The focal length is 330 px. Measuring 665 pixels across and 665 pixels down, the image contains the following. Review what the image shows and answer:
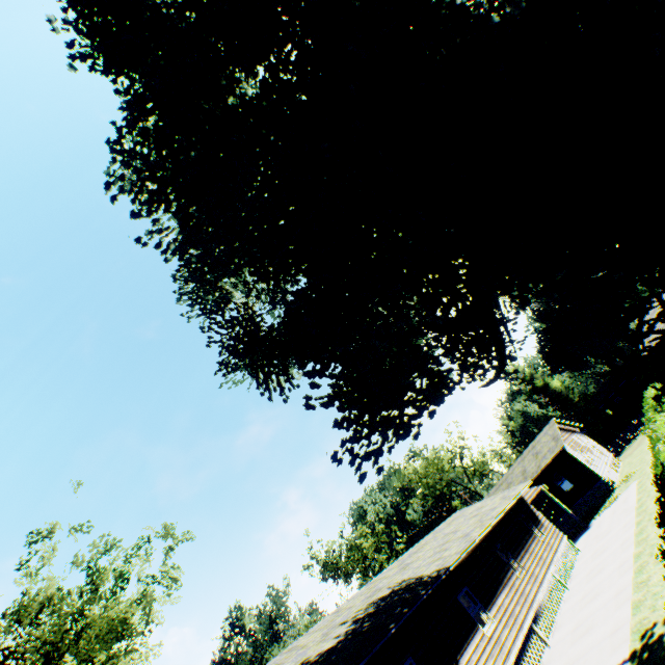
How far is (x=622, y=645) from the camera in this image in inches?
399

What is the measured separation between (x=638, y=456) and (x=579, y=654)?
25.4 m

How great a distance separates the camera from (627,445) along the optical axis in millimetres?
38812

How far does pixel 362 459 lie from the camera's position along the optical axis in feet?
42.1

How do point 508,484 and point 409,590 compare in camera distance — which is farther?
point 508,484

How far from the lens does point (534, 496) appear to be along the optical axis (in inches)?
1107

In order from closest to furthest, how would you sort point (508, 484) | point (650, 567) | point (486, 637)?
1. point (650, 567)
2. point (486, 637)
3. point (508, 484)

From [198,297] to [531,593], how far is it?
942 inches

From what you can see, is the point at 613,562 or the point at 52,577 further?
the point at 613,562

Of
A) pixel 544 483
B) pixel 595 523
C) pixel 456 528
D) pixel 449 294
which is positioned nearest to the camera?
pixel 449 294

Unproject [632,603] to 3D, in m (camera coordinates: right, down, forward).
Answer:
(10.44, 9.43, 11.58)

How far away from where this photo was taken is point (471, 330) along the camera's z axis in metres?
12.4

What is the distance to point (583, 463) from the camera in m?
28.9

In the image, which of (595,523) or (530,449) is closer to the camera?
(595,523)

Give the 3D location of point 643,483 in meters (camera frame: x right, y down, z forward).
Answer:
(20.27, 9.85, 21.66)

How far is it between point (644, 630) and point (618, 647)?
1.07 meters

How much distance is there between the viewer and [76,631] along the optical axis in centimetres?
1970

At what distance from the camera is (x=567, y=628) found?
14422mm

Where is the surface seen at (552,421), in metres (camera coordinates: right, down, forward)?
(22.70, 9.18, 34.34)

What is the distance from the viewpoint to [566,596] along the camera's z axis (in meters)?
17.5

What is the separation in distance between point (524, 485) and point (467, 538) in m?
9.27

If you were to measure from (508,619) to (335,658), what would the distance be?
353 inches

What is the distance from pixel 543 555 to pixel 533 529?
14.5ft
